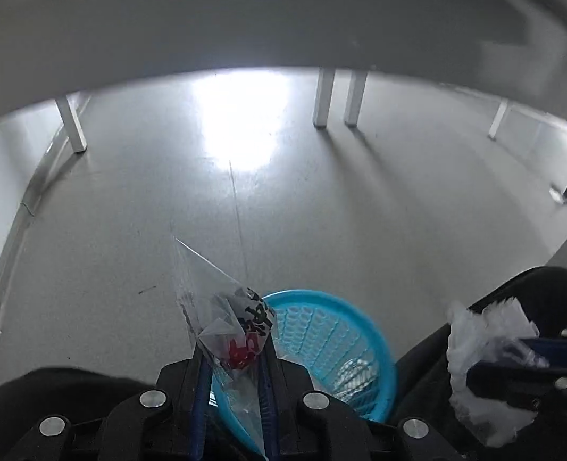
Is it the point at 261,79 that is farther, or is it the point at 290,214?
the point at 261,79

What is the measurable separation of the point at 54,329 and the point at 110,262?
9.40 inches

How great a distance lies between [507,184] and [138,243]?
159.1cm

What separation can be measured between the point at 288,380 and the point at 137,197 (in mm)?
1000

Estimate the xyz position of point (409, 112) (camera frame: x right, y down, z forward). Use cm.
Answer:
(70.1, -64.3, 161.5)

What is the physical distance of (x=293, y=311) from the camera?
523 mm

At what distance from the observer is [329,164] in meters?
1.167

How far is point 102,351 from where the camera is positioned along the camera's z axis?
2.034 feet

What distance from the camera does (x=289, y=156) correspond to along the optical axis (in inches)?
46.21

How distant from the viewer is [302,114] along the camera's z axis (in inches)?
55.52

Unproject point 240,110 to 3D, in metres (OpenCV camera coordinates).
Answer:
(-0.176, -0.533, 1.383)

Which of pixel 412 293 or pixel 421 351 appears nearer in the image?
pixel 421 351

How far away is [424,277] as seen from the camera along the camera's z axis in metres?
0.871

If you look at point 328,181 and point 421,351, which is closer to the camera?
point 421,351

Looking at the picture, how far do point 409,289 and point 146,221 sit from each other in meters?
0.766

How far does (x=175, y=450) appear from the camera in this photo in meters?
0.059

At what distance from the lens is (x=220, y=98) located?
1.459 metres

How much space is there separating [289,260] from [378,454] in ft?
2.614

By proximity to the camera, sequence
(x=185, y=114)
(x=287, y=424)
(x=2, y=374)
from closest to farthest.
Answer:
(x=287, y=424) < (x=2, y=374) < (x=185, y=114)

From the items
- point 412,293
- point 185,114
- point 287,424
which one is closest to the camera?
point 287,424

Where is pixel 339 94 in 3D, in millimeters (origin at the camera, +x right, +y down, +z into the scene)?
(311, -718, 1620)

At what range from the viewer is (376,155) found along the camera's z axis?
124.9cm

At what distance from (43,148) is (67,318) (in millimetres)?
729
